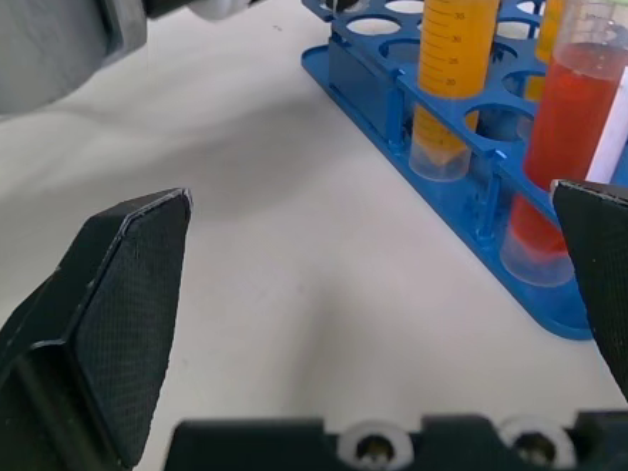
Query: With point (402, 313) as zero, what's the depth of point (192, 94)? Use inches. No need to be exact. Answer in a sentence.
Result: How much farther point (192, 94) is than point (402, 313) from the camera: 5 inches.
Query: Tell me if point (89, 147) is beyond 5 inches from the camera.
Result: yes
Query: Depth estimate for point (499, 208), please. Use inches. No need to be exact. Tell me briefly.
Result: The camera depth at point (499, 208) is 8 inches.
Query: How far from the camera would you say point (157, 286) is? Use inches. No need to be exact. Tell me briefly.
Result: In camera coordinates, point (157, 286) has a depth of 3 inches.
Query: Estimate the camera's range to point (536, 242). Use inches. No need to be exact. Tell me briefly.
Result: Point (536, 242) has a depth from the camera of 8 inches.
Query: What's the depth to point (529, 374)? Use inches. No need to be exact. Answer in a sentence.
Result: Seen from the camera, point (529, 374) lies at a depth of 7 inches.
